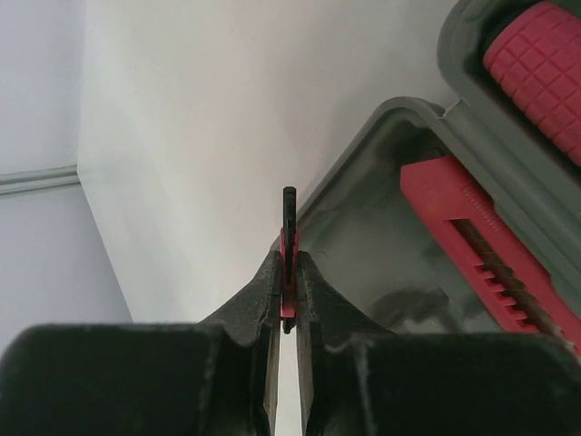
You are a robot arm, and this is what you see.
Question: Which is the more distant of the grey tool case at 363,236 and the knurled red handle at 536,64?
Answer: The grey tool case.

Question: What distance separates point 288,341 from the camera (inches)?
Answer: Looks like 9.6 inches.

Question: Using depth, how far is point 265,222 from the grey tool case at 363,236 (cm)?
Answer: About 8.5 centimetres, straight-line.

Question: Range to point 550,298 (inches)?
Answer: Looks like 4.0 inches.

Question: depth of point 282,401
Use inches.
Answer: That's 10.6 inches.

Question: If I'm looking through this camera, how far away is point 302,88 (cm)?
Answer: I'd estimate 18.2 centimetres.

